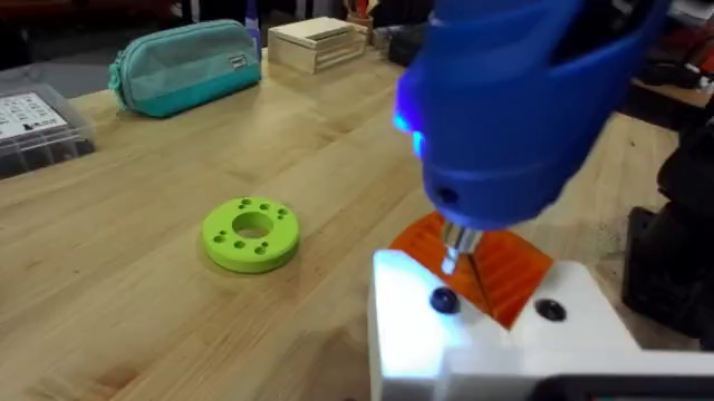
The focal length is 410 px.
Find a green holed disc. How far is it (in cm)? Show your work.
Location: (249, 230)
Opposite edges: (202, 235), (298, 235)
Size in the image = 298 − 202 = 96 px
Real size ≈ 8.5 cm
Depth = focal length × real size / size in the image = 410 × 8.5 / 96 = 36.3 cm
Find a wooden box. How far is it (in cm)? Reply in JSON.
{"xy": [316, 43], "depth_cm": 72.9}
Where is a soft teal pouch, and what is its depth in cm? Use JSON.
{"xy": [186, 65], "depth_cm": 57.0}
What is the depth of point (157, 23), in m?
2.79
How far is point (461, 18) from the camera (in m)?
0.11
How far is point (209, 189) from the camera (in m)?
0.45
